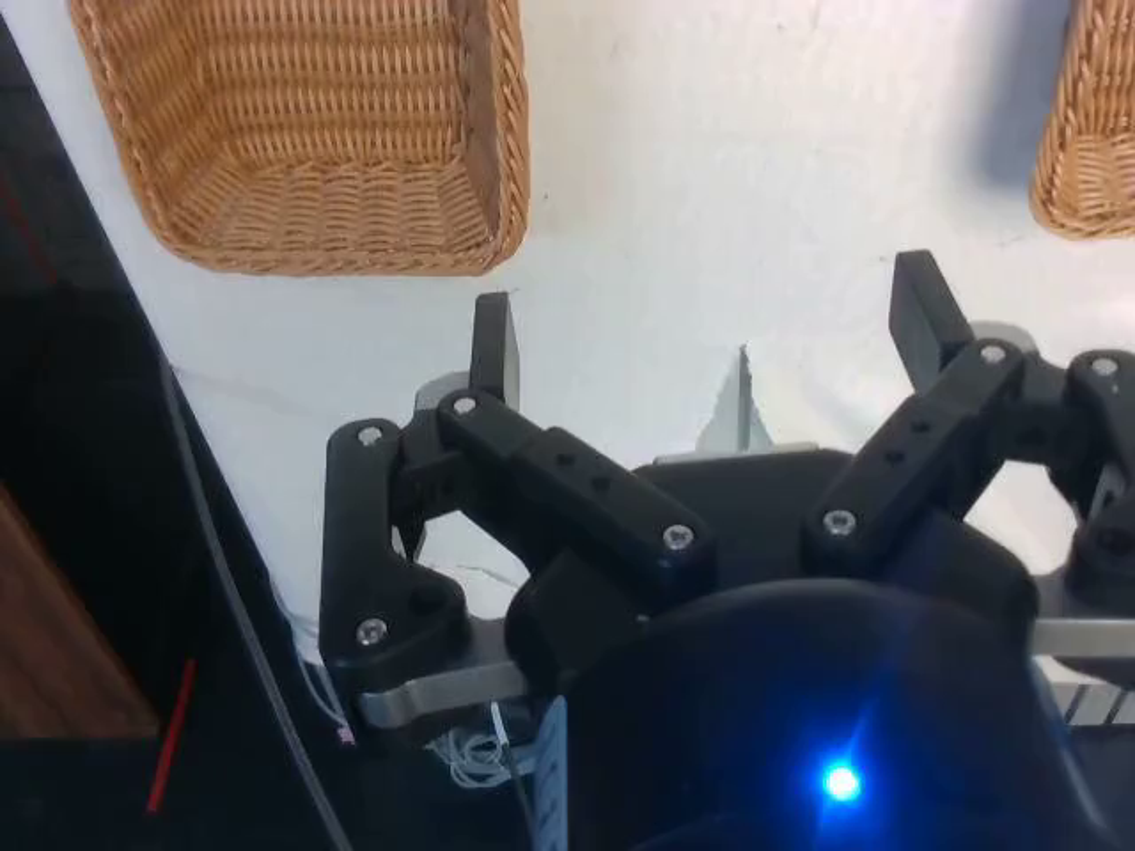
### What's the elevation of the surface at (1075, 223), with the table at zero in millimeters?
70 millimetres

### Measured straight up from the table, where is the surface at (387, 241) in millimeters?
53 millimetres

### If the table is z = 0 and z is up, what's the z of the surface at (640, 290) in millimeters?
0 millimetres

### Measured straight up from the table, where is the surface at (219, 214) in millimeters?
42 millimetres

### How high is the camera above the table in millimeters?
530 millimetres

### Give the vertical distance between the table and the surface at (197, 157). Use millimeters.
28 millimetres

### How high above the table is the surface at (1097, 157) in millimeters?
25 millimetres

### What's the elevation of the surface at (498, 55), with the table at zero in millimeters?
66 millimetres

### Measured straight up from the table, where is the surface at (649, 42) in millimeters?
0 millimetres

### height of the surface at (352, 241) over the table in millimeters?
53 millimetres

